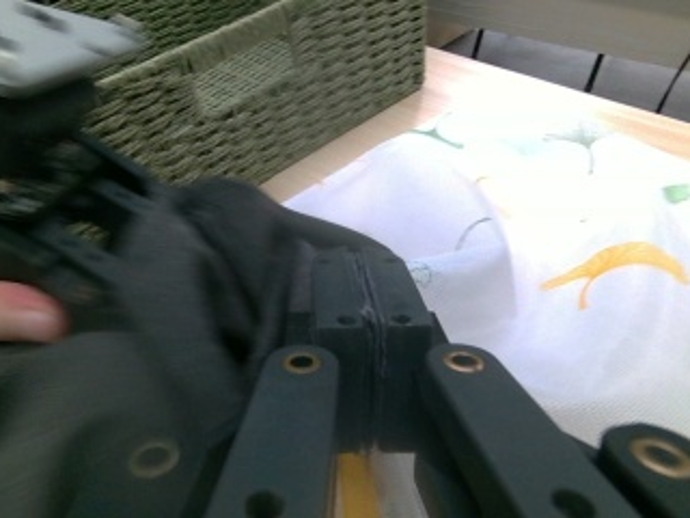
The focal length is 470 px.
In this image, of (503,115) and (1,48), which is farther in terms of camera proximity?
(503,115)

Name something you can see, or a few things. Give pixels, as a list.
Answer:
- garment (70, 398)

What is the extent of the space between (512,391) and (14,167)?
16.2 cm

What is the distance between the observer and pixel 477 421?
2.32 inches

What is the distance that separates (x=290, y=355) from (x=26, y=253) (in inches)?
4.96

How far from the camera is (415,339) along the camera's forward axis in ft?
0.262

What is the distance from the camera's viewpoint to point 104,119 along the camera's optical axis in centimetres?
26.5

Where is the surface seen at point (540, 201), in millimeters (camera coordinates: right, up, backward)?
(127, 38, -317)

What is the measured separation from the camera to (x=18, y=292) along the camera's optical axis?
0.498ft

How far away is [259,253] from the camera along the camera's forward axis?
0.426 ft

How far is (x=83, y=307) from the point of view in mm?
147

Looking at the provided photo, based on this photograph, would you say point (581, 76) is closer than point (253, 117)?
No

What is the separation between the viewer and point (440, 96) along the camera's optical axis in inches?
17.38

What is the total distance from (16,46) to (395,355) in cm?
13.8

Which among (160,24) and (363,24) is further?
(160,24)

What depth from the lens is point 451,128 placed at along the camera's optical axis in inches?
15.51

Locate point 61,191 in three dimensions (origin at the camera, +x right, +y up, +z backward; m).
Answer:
(-0.103, 0.025, -0.163)

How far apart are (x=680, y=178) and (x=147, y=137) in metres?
0.356
